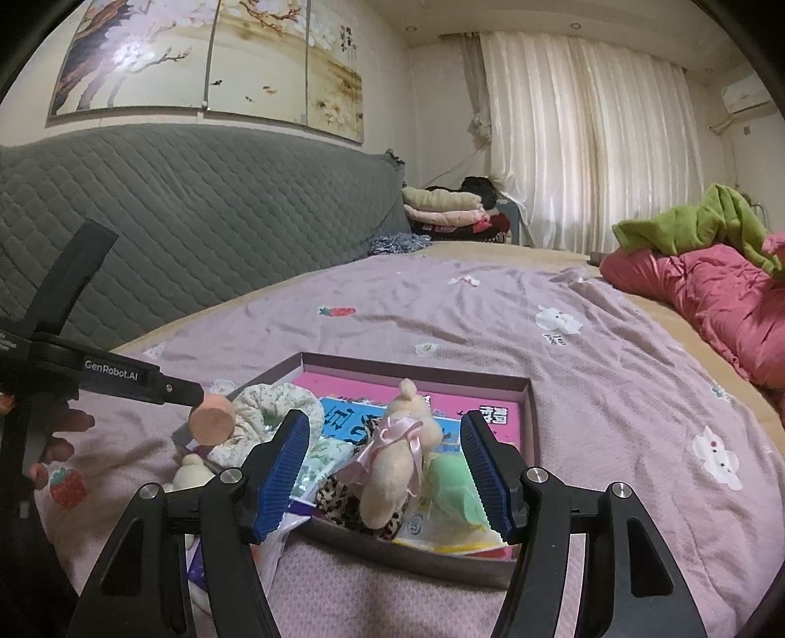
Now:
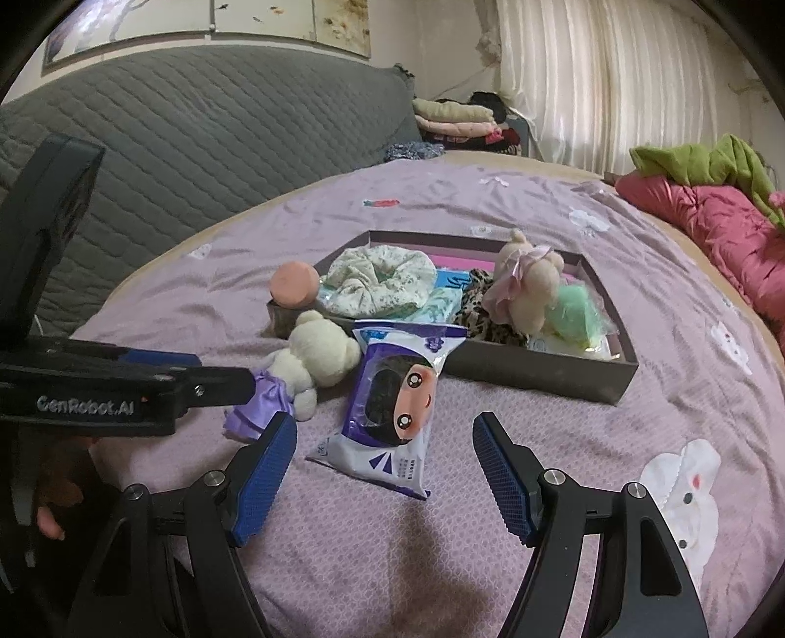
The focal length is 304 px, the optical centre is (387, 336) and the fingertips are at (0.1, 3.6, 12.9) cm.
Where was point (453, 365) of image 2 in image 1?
[307, 536]
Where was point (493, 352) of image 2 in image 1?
[339, 537]
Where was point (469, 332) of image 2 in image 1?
[326, 506]
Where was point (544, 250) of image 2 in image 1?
[409, 424]
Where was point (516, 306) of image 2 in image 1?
[364, 493]
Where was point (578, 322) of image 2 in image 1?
[455, 507]
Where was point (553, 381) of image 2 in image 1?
[421, 568]
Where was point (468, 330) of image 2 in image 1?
[324, 503]
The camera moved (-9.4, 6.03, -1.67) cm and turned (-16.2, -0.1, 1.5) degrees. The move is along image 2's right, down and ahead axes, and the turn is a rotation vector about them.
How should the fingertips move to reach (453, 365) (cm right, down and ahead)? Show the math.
Same point in image 1: (307, 536)
Lens distortion: too large to triangulate
Depth by eye ≈ 21.1 cm
Right of the camera = (x - centre x) · depth / focal length = (453 - 387) · 21.1 / 304 = 4.6 cm
Down from the camera = (y - centre y) · depth / focal length = (365 - 336) · 21.1 / 304 = 2.0 cm
Offset = (right, down, depth) - fingertips = (4.6, 2.0, 21.1) - (0.1, 3.6, 12.9) = (4.5, -1.6, 8.2) cm
If I closed now, would that point be between the fingertips? no
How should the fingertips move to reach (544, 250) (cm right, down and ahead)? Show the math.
Same point in image 1: (409, 424)
Lens distortion: too large to triangulate
Depth by eye ≈ 17.9 cm
Right of the camera ≈ 10.6 cm
Down from the camera ≈ -5.8 cm
Offset = (right, down, depth) - fingertips = (10.6, -5.8, 17.9) - (0.1, 3.6, 12.9) = (10.5, -9.4, 5.0) cm
If I closed now, would that point be between the fingertips? no
